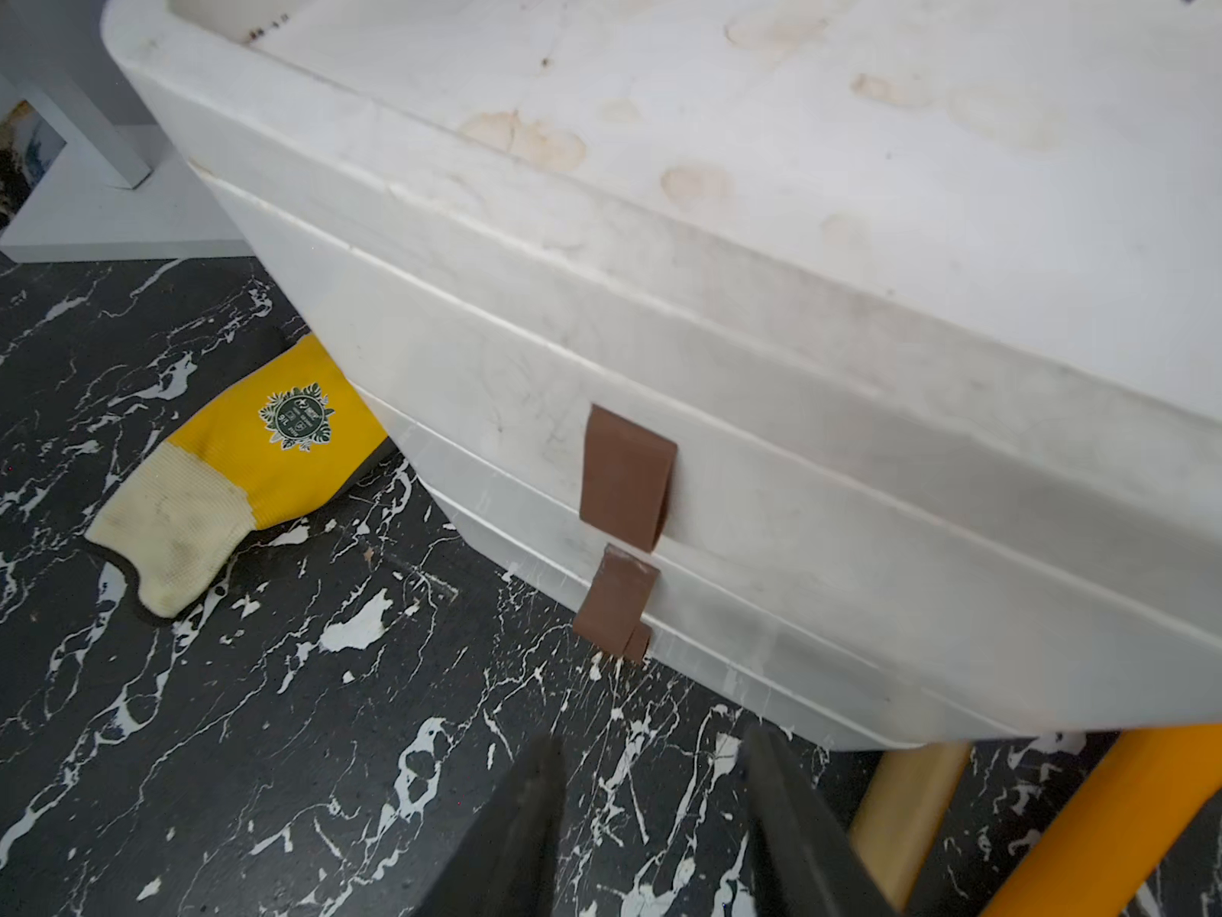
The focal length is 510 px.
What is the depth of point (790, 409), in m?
0.081
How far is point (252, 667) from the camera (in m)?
0.284
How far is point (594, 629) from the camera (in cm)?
17.3
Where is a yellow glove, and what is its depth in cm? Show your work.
Location: (287, 437)
Edge pixels: (188, 420), (267, 527)
Apparent size = sqrt((267 - 188)^2 + (527 - 420)^2) = 133 px
Real size: about 7.8 cm
Distance from the camera = focal length * real size / apparent size = 510 * 7.8 / 133 = 29.9 cm
